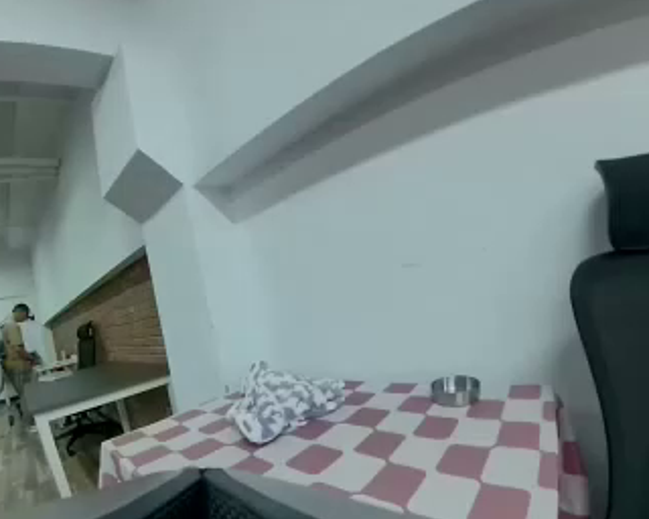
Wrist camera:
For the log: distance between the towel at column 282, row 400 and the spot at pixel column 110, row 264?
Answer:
1693 millimetres
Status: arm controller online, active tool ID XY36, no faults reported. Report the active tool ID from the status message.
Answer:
XY36
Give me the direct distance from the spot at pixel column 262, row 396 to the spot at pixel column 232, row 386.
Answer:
399 millimetres
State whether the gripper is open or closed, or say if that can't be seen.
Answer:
No gripper fingers can be clearly made out, so I can't tell whether it's open or closed.
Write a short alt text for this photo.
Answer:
Checkered table against a white office wall
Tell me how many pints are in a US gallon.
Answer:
8 pints
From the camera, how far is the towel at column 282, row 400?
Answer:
593 millimetres
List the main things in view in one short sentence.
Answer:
There is a checkered tablecloth on a table, a crumpled patterned cloth, a metal bowl, black office chairs, a grey desk and a person in the background.
